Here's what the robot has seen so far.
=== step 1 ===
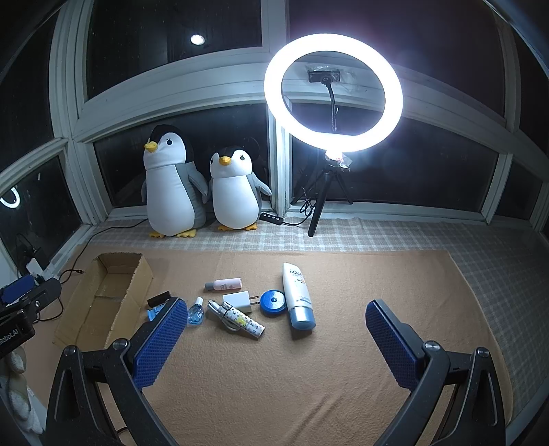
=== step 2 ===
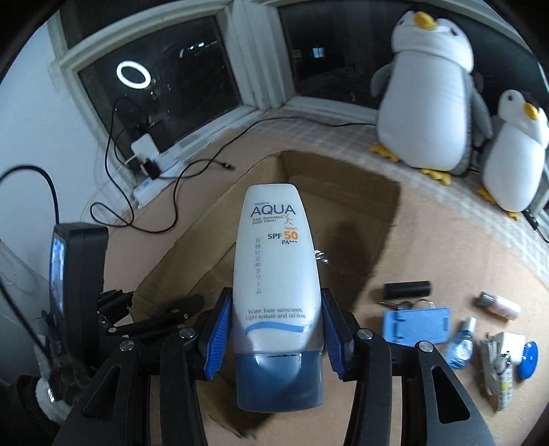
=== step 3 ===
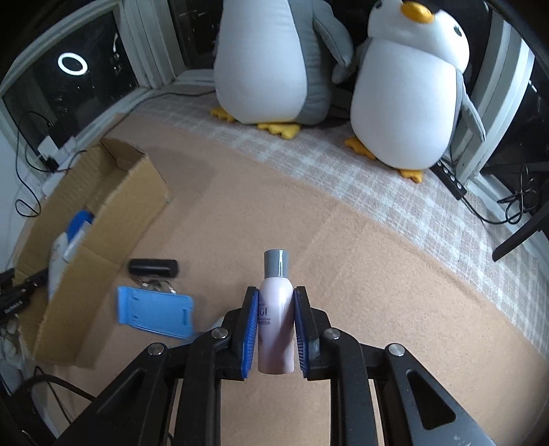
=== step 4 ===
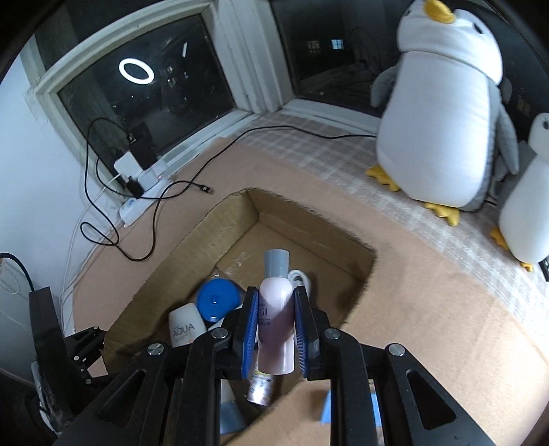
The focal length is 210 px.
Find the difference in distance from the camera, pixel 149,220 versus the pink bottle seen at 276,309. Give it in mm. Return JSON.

{"result_mm": 244}

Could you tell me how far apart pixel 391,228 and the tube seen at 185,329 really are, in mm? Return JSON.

{"result_mm": 257}

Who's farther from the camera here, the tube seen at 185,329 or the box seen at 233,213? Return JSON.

{"result": "box"}

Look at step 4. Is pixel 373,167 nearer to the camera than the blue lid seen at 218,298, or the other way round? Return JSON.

{"result": "blue lid seen at 218,298"}

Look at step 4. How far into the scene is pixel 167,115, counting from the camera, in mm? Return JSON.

{"result_mm": 385}

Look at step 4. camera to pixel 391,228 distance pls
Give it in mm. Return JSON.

{"result_mm": 231}

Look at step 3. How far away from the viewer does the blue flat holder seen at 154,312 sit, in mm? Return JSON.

{"result_mm": 150}

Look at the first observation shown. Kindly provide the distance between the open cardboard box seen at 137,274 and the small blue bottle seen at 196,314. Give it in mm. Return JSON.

{"result_mm": 148}

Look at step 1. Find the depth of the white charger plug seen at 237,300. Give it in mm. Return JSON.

{"result_mm": 355}

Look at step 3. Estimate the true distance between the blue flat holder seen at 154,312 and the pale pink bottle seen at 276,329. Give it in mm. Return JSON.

{"result_mm": 112}

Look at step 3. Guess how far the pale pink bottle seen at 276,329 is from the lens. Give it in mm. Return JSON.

{"result_mm": 103}

